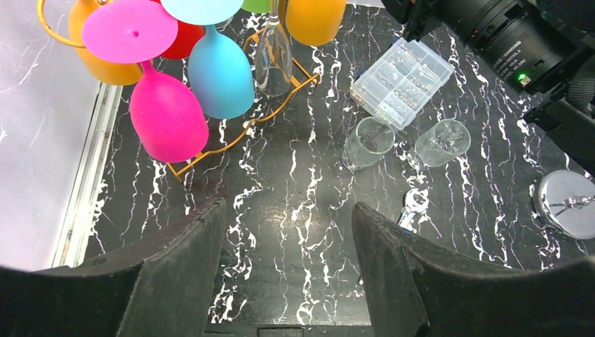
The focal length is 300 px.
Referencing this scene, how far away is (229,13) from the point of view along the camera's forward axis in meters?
0.264

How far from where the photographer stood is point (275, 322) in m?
0.506

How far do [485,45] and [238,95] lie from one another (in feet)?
0.861

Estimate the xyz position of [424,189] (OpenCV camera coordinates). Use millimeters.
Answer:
(265, 35, 603)

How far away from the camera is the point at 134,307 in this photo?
6.5 cm

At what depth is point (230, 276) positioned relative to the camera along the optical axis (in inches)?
20.43

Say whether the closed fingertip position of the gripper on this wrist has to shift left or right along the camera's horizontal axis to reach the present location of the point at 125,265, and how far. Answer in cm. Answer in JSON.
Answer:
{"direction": "left", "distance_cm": 3.7}

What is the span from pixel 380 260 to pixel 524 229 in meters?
0.668

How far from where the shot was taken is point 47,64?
481 millimetres

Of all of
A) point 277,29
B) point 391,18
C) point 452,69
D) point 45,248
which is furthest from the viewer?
point 391,18

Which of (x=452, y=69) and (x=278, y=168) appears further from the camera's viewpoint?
(x=452, y=69)

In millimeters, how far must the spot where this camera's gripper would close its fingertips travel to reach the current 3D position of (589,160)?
243

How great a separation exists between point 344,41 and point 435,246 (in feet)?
2.230

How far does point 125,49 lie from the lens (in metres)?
0.242

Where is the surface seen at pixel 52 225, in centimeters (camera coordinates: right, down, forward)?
(-41.7, 9.3, 52.1)

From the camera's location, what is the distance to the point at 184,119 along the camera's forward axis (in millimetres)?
341

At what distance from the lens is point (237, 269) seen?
0.523m

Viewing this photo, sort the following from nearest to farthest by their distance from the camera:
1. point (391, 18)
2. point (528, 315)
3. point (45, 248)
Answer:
point (528, 315) < point (45, 248) < point (391, 18)

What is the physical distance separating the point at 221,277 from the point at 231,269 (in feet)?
0.069

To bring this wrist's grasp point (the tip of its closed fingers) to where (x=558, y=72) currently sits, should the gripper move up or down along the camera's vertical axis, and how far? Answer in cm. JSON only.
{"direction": "up", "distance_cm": 9.3}

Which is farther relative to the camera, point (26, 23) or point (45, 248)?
point (45, 248)

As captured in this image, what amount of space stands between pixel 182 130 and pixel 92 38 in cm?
12.5

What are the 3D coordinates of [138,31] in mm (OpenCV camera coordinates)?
(-129, -118, 253)

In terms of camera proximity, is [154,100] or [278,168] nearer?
[154,100]

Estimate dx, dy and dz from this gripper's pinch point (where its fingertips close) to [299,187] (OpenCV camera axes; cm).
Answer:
(1.7, 1.2, 42.8)

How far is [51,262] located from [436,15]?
660 millimetres

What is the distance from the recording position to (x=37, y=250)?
0.492m
